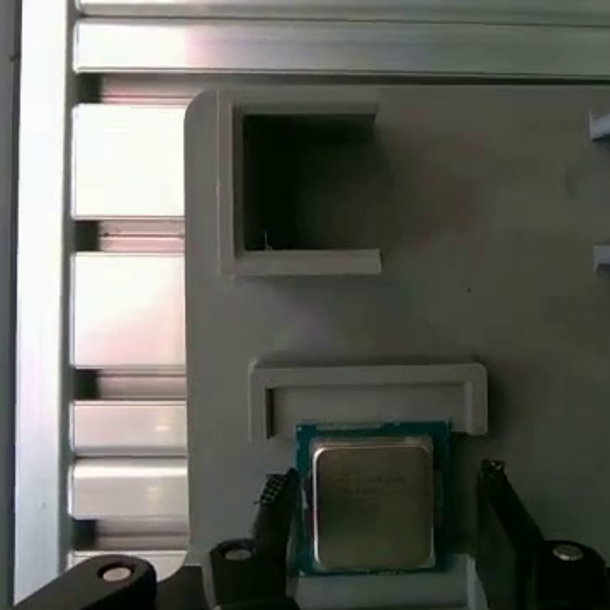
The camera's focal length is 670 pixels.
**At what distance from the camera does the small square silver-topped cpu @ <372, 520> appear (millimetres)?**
161 mm

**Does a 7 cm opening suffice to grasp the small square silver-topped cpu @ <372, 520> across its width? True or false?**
true

